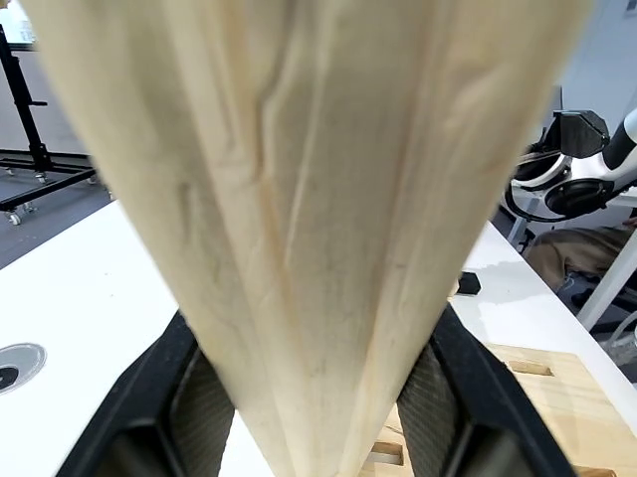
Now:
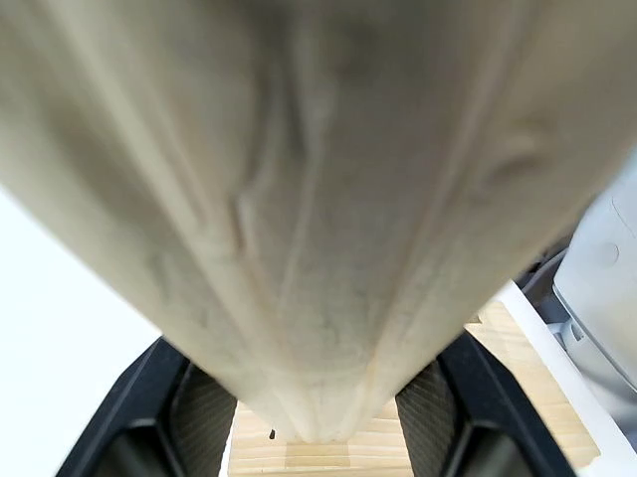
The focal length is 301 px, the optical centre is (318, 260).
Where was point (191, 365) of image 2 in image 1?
on the gripper
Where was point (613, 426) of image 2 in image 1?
out of view
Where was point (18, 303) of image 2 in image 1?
[136, 331]
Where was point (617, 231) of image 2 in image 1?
out of view
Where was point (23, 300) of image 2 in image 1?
[140, 328]
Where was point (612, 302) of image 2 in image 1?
out of view
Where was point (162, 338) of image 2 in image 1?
on the gripper
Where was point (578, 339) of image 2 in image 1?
out of view
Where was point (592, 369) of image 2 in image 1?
out of view
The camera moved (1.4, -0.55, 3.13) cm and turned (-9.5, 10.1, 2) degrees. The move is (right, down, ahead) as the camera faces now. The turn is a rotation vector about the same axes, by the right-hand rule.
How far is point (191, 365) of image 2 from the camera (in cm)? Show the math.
Same point in image 1: it moves with the camera, so can't triangulate
Depth ≈ 5.6 cm
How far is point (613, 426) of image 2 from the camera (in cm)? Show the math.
Same point in image 1: out of view, so can't triangulate
Depth ≈ 22.5 cm
